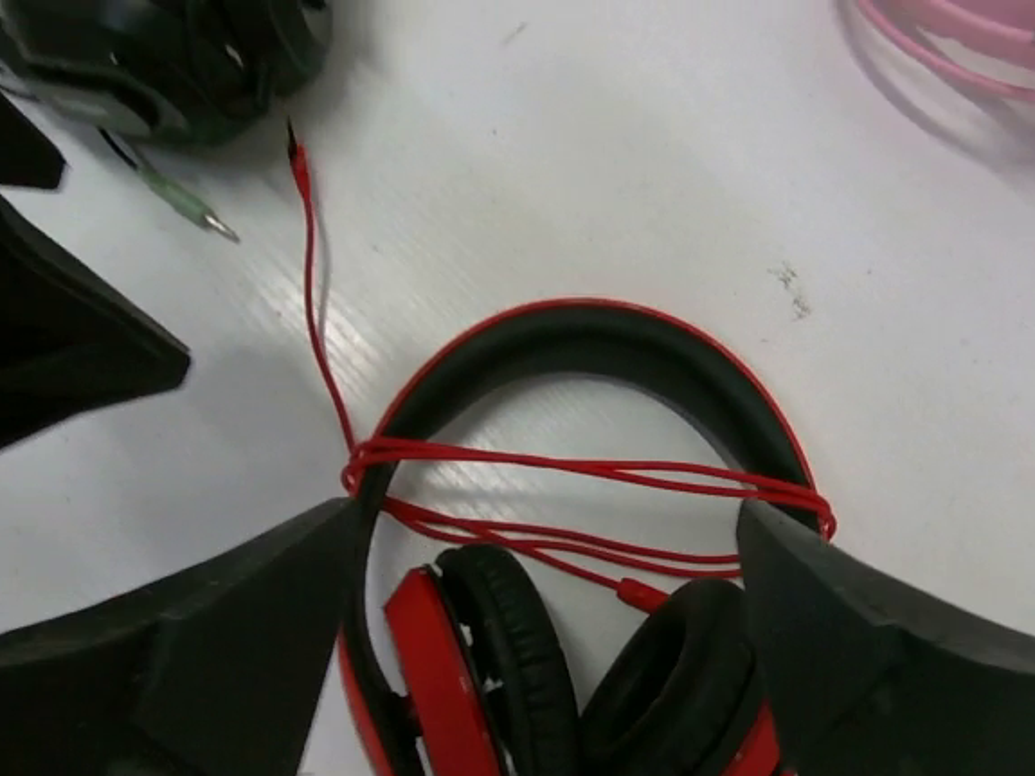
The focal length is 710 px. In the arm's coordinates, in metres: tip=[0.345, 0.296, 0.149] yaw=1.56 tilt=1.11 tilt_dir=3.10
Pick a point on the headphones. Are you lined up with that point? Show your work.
Headphones: pixel (670, 757)
Spot straight below the gripper: (539, 556)
Error right in the picture ~ 0.036 m
Error up in the picture ~ -0.060 m
Picture right, in the arm's axes = (cos(yaw), sin(yaw)) = (cos(1.56), sin(1.56)) = (0.011, 1.000)
Picture up, in the arm's axes = (-sin(yaw), cos(yaw)) = (-1.000, 0.011)
Move = error right * picture right + error up * picture up = 0.036 * (0.011, 1.000) + (-0.060) * (-1.000, 0.011) = (0.060, 0.035) m
Target = tip + move = (0.345, 0.296) + (0.060, 0.035) = (0.405, 0.331) m
Length of the move = sqrt(0.060**2 + 0.035**2) = 0.069 m
Lined up (within 0.02 m)? 0.069 >= 0.02, so no
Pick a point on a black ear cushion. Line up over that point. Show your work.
Black ear cushion: pixel (494, 598)
Spot straight below the gripper: (539, 556)
Error right in the picture ~ -0.014 m
Error up in the picture ~ -0.016 m
Picture right, in the arm's axes = (cos(yaw), sin(yaw)) = (cos(1.56), sin(1.56)) = (0.011, 1.000)
Picture up, in the arm's axes = (-sin(yaw), cos(yaw)) = (-1.000, 0.011)
Move = error right * picture right + error up * picture up = -0.014 * (0.011, 1.000) + (-0.016) * (-1.000, 0.011) = (0.016, -0.014) m
Target = tip + move = (0.345, 0.296) + (0.016, -0.014) = (0.361, 0.282) m
Length of the move = sqrt(0.016**2 + (-0.014)**2) = 0.021 m
Lined up before moving (within 0.02 m)? 0.021 >= 0.02, so no
